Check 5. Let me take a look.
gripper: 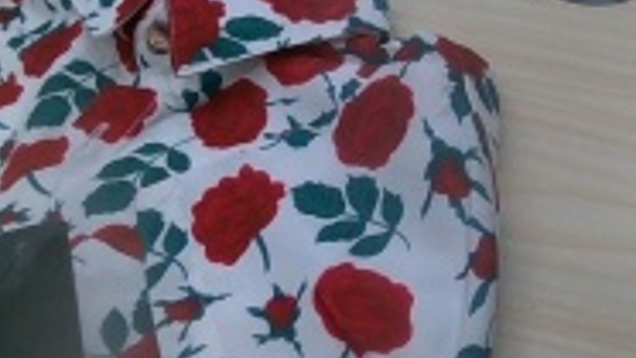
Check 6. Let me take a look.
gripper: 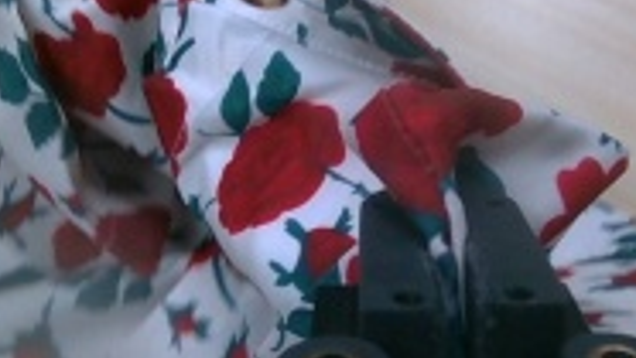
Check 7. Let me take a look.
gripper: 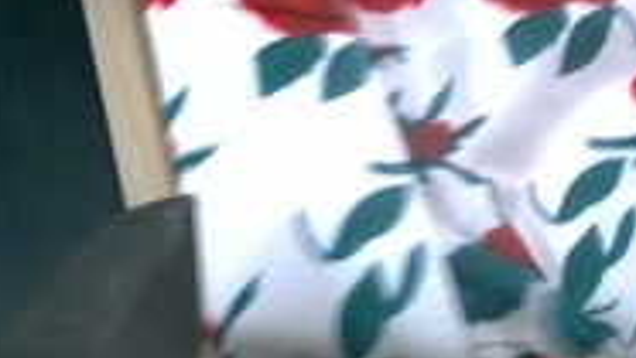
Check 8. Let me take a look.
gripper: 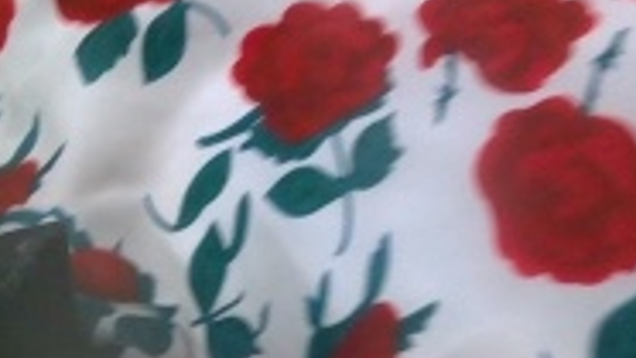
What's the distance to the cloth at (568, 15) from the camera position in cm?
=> 13.7 centimetres.
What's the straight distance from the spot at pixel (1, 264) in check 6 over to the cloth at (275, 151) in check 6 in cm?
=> 13.5 centimetres.
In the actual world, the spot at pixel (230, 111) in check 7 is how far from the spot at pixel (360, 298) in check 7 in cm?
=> 5.3 centimetres.
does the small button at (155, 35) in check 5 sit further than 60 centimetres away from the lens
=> No.
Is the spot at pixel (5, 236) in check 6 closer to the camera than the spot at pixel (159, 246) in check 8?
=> No.
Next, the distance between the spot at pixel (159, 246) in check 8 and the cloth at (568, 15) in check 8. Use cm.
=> 8.6 centimetres.
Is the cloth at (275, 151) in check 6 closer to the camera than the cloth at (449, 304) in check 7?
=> No.
